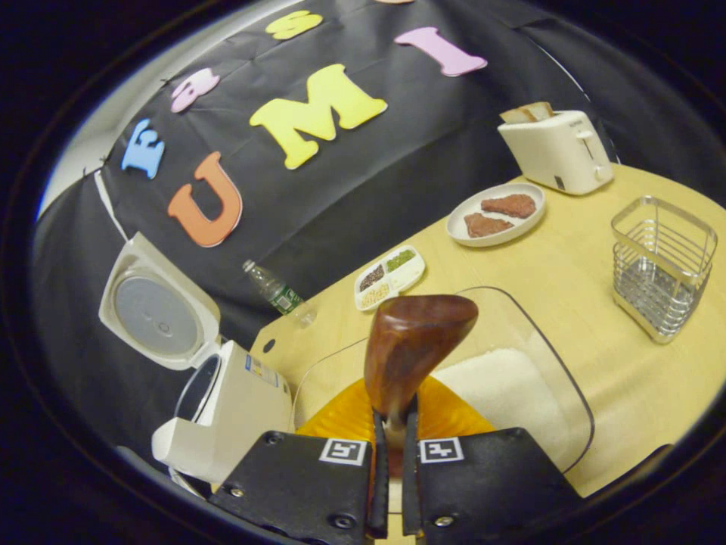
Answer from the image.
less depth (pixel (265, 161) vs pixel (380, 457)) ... pixel (380, 457)
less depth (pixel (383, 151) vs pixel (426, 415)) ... pixel (426, 415)
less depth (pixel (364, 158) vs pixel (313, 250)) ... pixel (364, 158)
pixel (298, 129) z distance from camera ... 58.1cm
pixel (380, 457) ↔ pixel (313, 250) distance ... 70.3cm
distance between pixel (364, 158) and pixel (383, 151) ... 5.8cm
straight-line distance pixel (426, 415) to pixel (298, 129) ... 77.5cm
